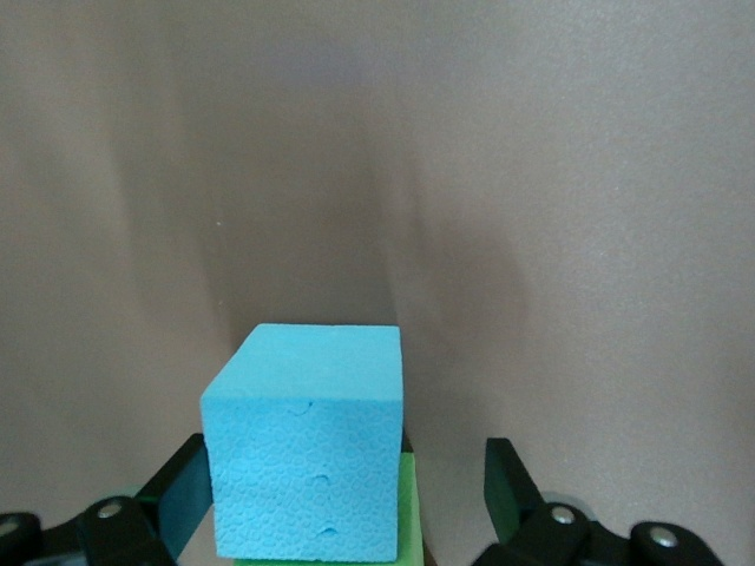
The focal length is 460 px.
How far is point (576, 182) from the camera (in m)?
0.16
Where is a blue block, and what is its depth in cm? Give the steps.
Pixel: (302, 412)
Endpoints: (206, 440), (400, 444)
Span in the image = √((400 − 206)² + (444 − 440)²) = 194 px
Actual span ≈ 5.7 cm
Distance from the camera = focal length × actual span / span in the image = 460 × 5.7 / 194 = 13.5 cm
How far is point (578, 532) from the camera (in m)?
0.10
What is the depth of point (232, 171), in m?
0.18
